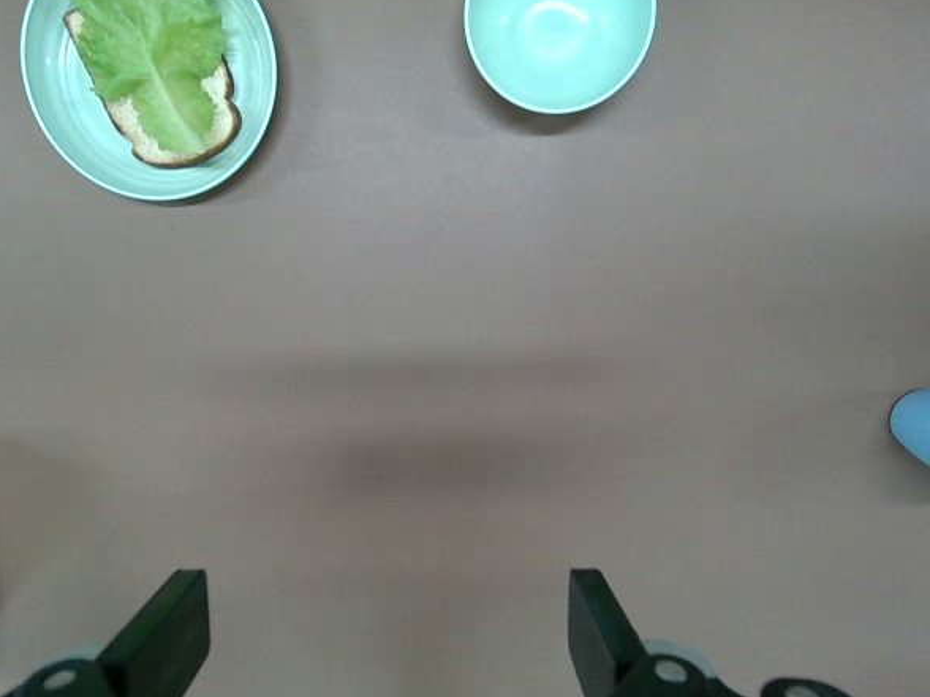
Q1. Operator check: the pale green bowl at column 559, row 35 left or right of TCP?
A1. right

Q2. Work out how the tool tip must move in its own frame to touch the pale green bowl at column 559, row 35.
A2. 11.1 centimeters to the right, 27.9 centimeters up, 33.4 centimeters forward

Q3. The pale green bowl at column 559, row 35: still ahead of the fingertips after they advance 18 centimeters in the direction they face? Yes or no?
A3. yes

